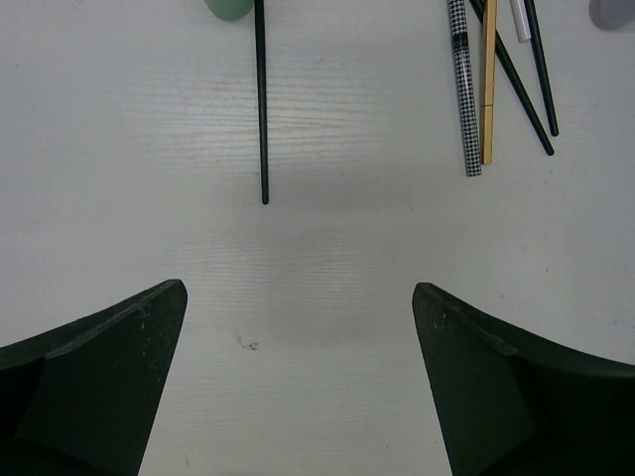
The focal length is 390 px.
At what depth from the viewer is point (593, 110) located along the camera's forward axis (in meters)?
0.270

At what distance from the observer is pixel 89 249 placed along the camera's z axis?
0.273m

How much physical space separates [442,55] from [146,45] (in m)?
0.194

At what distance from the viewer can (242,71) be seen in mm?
254

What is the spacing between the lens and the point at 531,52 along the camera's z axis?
0.854 ft

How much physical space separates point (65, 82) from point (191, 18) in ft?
0.303

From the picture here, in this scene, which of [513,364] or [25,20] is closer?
[513,364]

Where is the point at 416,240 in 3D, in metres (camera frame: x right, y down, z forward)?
(0.075, -0.003, 0.284)

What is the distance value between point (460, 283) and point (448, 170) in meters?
0.085

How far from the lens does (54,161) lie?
259mm

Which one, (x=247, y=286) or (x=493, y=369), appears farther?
(x=247, y=286)

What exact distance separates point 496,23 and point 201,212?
0.776ft

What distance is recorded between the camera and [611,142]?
27.6cm

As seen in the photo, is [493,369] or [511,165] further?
[511,165]

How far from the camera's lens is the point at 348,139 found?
266mm

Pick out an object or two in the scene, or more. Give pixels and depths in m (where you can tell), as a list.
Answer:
- thin black pencil (262,99): 0.256 m
- tan stick (488,79): 0.255 m
- green bottle (230,7)
- checked pencil (459,89): 0.260 m

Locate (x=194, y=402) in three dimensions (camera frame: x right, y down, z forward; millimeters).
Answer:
(-93, 124, 303)

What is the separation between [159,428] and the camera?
0.306m
